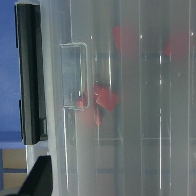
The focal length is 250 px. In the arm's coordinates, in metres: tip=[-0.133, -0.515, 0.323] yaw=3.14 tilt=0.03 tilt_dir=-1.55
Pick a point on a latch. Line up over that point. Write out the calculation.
Latch: pixel (31, 72)
Going straight down, the gripper lands at: (114, 87)
Error right in the image ≈ -0.105 m
Error up in the image ≈ 0.046 m
Image right, in the arm's axes = (cos(yaw), sin(yaw)) = (cos(3.14), sin(3.14)) = (-1.000, 0.002)
Image up, in the arm's axes = (-sin(yaw), cos(yaw)) = (-0.002, -1.000)
Move = error right × image right + error up × image up = -0.105 × (-1.000, 0.002) + 0.046 × (-0.002, -1.000) = (0.105, -0.046) m
Goal = tip + move = (-0.133, -0.515) + (0.105, -0.046) = (-0.028, -0.561) m
Distance to move = √(0.105² + (-0.046)²) = 0.115 m
Lined up already (within 0.02 m)? 0.115 ≥ 0.02, so no
